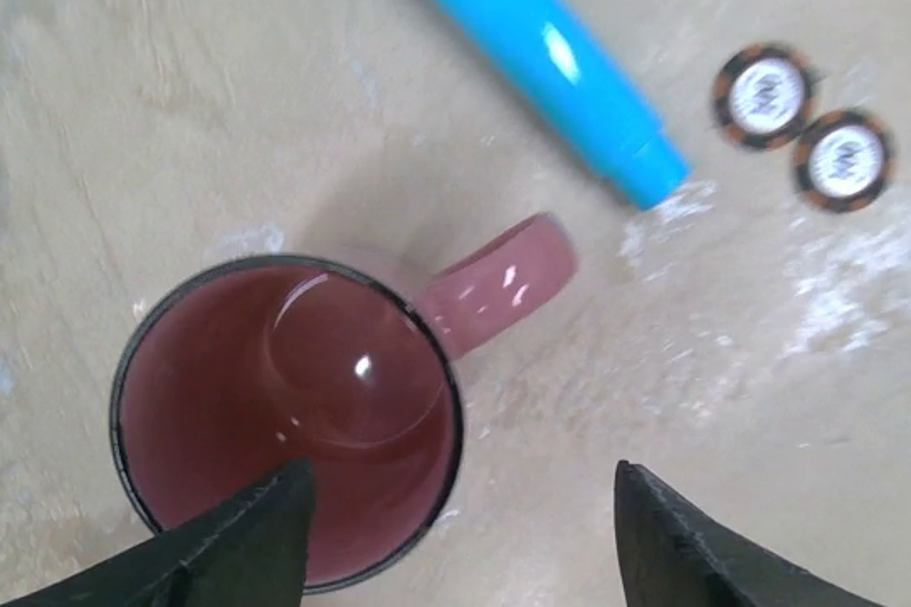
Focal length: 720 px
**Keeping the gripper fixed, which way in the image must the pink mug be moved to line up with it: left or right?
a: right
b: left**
a

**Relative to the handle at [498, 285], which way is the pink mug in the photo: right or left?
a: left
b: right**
a

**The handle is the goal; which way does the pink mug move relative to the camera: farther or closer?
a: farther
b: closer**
b

